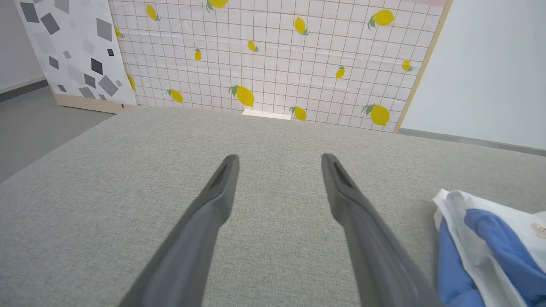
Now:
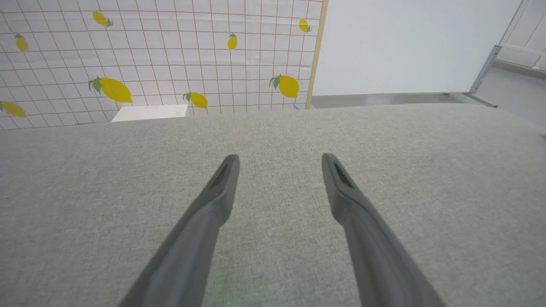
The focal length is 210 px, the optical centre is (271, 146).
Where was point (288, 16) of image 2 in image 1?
[394, 57]
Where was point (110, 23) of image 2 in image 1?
[257, 49]
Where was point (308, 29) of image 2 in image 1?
[409, 69]
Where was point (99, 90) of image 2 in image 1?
[234, 94]
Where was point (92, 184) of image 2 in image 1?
[282, 146]
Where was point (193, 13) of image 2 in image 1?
[316, 48]
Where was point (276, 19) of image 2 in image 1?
[382, 58]
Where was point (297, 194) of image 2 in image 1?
[397, 177]
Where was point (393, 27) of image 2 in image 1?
[500, 76]
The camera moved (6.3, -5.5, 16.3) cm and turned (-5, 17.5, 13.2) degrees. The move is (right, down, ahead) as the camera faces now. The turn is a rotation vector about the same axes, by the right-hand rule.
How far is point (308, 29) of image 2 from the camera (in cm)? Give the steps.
Same point in image 1: (409, 69)
Lens distortion: small
With the camera's turn undone = (409, 69) rotated by (5, -17.5, -13.2) degrees = (314, 38)
Disparity in y = 38 - 29 = 9 px, too small to triangulate
Depth by eye: about 69.3 cm
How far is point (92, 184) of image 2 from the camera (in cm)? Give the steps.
Same point in image 1: (282, 146)
Lens distortion: small
With the camera's turn undone = (282, 146) rotated by (5, -17.5, -13.2) degrees = (215, 132)
Disparity in x = 215 - 92 = 123 px
Pixels from centre = 215 - 271 = -56 px
Depth = (focal length * move right - pixels from centre * move ahead) / disparity = (210 * 6.3 - (-56) * 16.3) / 123 = (1323 - (-912.8)) / 123 = 2235.8 / 123 = 18.2 cm
